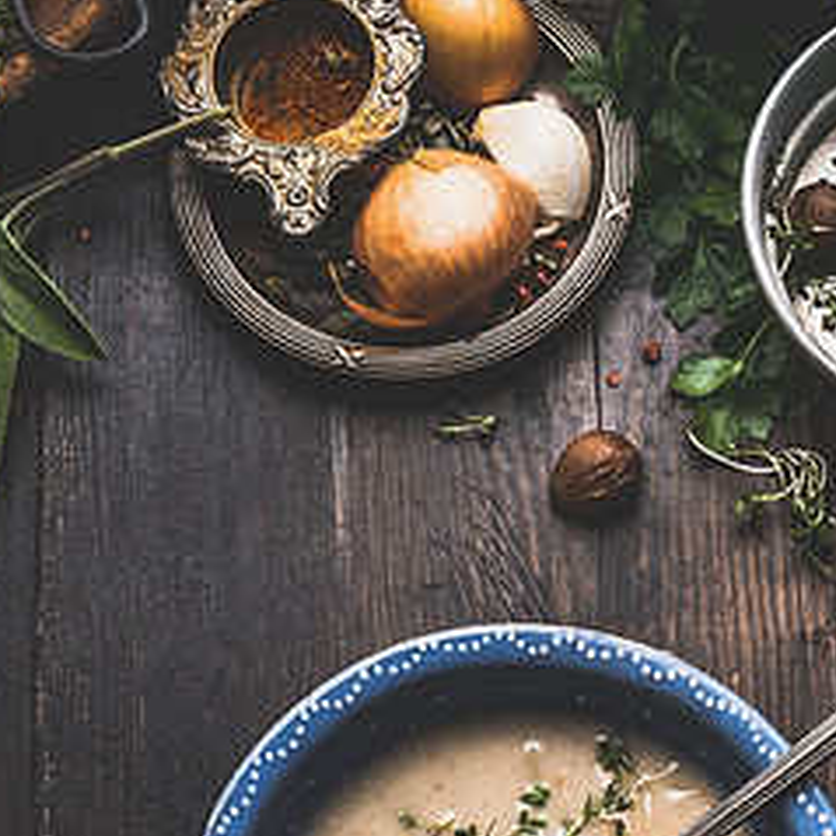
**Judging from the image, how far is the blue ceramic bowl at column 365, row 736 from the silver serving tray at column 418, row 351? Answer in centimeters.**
roughly 10.2 cm

